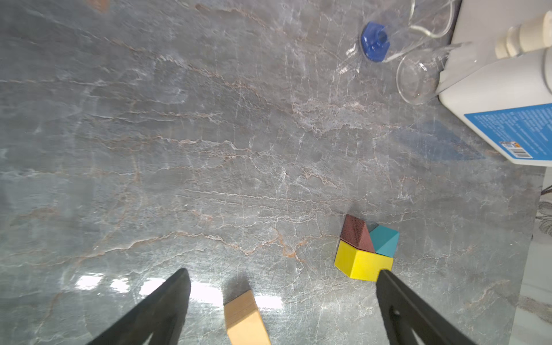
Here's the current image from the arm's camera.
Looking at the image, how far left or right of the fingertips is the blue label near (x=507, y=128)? Best guess: 0.332 m to the right.
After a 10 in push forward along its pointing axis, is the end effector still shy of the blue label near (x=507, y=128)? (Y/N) N.
